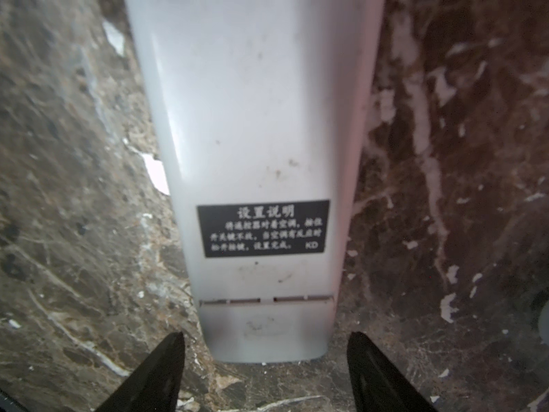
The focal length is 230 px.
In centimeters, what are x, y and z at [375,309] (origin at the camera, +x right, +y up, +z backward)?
(4.9, -4.7, -11.3)

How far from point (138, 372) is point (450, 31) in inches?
5.04

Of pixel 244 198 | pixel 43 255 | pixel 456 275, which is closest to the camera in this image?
pixel 244 198

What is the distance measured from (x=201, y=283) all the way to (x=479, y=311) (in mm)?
138

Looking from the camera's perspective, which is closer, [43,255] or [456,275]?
[43,255]

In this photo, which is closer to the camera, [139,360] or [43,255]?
[43,255]

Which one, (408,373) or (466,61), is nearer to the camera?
(466,61)

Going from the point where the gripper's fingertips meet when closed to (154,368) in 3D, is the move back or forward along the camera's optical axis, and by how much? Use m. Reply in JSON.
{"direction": "back", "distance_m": 0.025}

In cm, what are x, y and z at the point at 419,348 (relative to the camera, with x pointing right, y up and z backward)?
(8.1, -7.4, -13.0)

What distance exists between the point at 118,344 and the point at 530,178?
0.190m

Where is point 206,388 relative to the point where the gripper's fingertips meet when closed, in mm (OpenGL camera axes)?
(-36, -49, -41)

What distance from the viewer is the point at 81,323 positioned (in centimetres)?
10.4

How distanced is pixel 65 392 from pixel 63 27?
175 millimetres

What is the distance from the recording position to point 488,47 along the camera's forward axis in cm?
6.9

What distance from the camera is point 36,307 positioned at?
3.84 inches

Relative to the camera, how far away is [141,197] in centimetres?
8.0

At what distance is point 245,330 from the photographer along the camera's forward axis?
84 mm

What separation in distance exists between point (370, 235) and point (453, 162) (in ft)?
0.119

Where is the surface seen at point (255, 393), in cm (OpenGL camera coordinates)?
(-1.2, -10.9, -13.9)

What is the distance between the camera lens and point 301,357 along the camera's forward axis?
93 millimetres

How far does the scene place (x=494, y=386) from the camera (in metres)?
0.154

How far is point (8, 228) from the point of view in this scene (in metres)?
0.080

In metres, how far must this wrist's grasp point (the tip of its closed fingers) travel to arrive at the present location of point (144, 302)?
0.056

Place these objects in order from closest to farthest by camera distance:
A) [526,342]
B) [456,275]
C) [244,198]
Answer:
[244,198]
[456,275]
[526,342]

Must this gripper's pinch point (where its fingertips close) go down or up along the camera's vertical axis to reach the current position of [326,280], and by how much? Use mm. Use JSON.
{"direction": "up", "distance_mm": 30}

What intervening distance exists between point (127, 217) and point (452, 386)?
0.210 metres

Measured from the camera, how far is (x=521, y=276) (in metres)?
0.111
